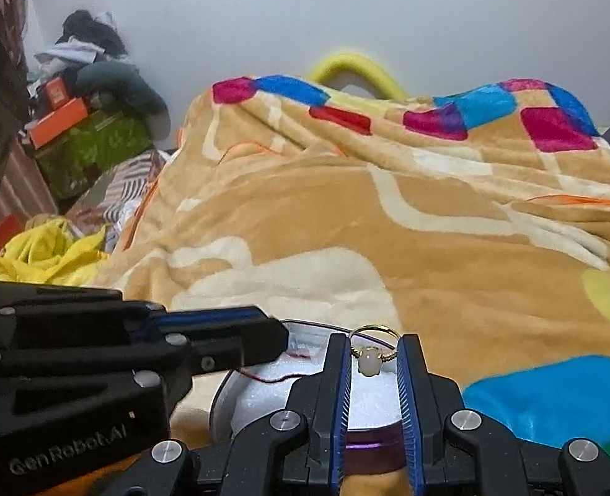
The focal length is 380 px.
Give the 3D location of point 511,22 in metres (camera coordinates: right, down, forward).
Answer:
(0.652, -0.765, 0.978)

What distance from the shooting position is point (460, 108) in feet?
1.981

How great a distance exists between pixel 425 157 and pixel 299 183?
264 mm

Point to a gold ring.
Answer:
[372,353]

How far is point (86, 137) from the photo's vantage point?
4.647 feet

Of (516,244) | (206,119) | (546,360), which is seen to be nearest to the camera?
(546,360)

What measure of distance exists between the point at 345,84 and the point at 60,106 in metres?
1.186

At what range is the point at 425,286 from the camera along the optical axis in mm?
247

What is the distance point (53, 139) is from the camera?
1.341 metres

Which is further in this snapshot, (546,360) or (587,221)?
(587,221)

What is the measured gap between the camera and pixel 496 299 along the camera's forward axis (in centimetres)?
21.6

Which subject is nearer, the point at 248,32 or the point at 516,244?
the point at 516,244

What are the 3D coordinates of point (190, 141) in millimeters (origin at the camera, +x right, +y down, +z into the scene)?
(-215, -193, 663)

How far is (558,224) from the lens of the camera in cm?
30.4

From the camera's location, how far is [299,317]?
258mm

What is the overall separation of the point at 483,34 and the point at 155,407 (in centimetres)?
137.4

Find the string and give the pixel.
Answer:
[273,381]

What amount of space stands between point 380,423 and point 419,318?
0.094 metres

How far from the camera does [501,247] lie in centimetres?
25.5
